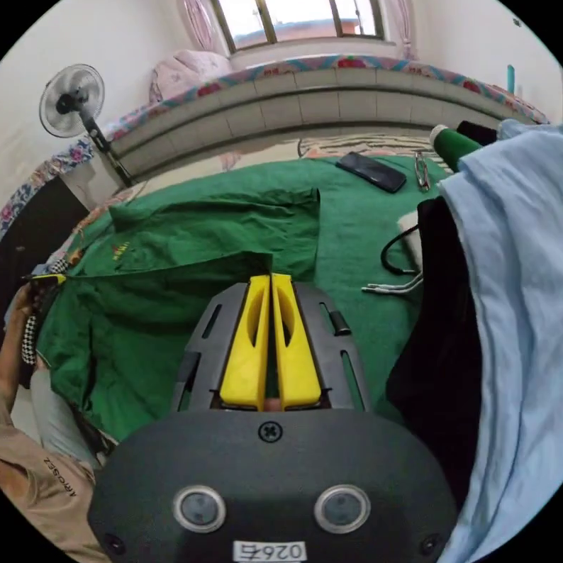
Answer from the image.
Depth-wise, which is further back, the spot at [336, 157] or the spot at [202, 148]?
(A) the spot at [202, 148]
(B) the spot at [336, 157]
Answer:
(A) the spot at [202, 148]
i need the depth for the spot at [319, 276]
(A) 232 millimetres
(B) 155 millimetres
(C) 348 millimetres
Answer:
(C) 348 millimetres
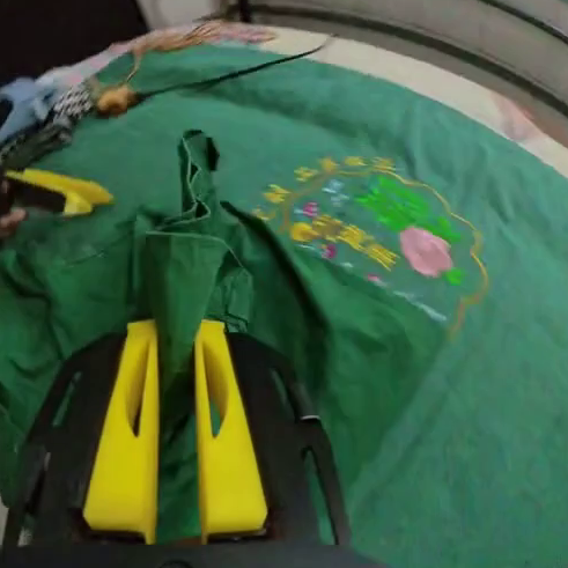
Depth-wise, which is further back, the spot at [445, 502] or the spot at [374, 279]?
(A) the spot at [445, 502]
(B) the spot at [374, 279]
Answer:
(B) the spot at [374, 279]
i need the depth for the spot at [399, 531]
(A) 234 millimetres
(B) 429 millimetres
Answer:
(A) 234 millimetres
